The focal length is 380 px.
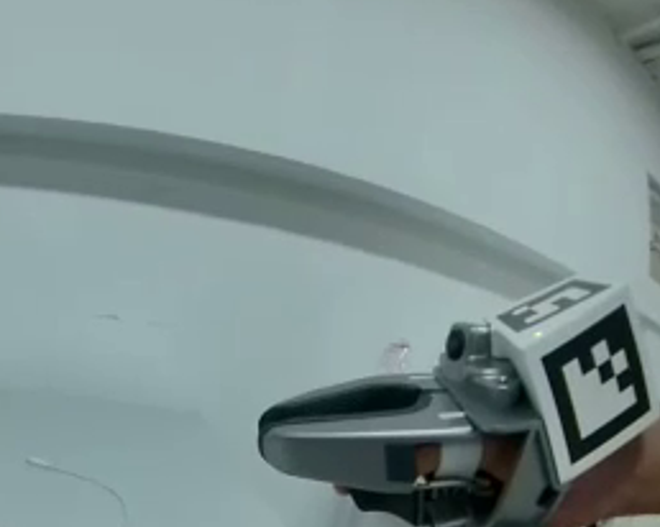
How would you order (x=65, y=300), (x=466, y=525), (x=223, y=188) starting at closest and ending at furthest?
1. (x=466, y=525)
2. (x=65, y=300)
3. (x=223, y=188)

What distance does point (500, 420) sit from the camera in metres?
0.175

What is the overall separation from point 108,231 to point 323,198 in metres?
0.669

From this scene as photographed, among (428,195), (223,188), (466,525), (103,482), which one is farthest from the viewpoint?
(428,195)

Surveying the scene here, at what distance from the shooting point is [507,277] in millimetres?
1653

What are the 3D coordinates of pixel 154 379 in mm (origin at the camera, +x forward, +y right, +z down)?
(1005, -492, 329)

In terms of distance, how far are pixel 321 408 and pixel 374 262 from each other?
1143 mm

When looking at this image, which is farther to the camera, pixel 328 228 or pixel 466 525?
pixel 328 228

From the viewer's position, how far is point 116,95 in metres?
0.904

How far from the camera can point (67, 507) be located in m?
0.341

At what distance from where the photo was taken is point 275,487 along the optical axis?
1153mm

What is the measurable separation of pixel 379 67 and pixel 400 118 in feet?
0.560

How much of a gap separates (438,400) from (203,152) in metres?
1.016

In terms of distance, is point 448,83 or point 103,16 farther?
point 448,83

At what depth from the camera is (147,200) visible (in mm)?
1052

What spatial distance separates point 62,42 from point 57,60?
59 mm

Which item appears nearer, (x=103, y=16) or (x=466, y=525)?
(x=466, y=525)

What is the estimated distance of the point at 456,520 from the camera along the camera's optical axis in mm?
195

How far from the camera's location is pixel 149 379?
99.8cm

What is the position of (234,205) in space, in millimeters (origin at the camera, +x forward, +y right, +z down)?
(1166, -274, -178)

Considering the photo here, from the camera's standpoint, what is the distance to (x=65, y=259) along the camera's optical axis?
92.6cm

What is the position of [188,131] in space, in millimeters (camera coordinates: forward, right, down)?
(973, -338, -354)

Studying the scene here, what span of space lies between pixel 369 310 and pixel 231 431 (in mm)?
597
